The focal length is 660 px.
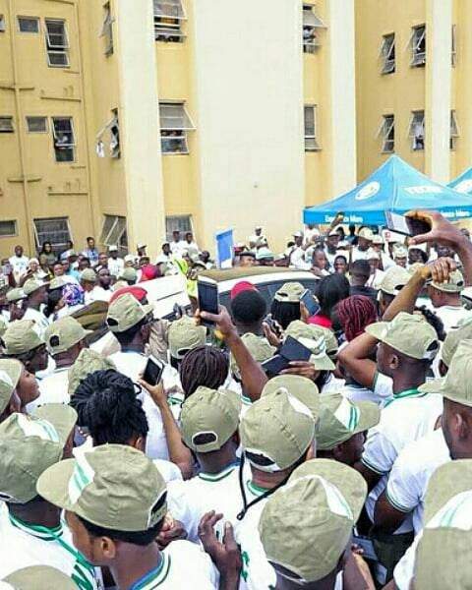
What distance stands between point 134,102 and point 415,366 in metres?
13.7

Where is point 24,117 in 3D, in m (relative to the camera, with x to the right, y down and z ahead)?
(-5.51, -4.61, 17.06)

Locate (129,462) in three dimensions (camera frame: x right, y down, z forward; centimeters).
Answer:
(-32, 50, 197)

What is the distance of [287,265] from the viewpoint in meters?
11.8

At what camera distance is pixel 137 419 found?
9.25 feet

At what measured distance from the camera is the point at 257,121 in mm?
16797

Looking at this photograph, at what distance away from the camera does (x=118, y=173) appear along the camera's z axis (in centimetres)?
1630

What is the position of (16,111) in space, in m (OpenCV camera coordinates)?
(-5.68, -4.74, 16.97)

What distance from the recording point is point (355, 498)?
2.00 metres

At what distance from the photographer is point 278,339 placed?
437 centimetres

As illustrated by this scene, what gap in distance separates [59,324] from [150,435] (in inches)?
52.9

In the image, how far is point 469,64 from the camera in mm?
20609

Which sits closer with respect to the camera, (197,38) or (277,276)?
(277,276)

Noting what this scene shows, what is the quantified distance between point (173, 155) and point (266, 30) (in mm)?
3975

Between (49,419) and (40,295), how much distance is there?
500 cm

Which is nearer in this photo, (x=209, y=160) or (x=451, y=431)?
(x=451, y=431)

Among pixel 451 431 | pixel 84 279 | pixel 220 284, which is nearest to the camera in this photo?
pixel 451 431

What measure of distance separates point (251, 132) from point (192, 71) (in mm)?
2108

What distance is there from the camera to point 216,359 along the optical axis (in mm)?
3381

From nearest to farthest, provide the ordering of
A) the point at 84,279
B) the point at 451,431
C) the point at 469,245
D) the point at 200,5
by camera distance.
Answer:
the point at 451,431 → the point at 469,245 → the point at 84,279 → the point at 200,5

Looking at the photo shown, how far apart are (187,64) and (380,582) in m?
15.1

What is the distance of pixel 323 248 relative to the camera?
1261 centimetres

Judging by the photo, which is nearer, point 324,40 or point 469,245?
point 469,245
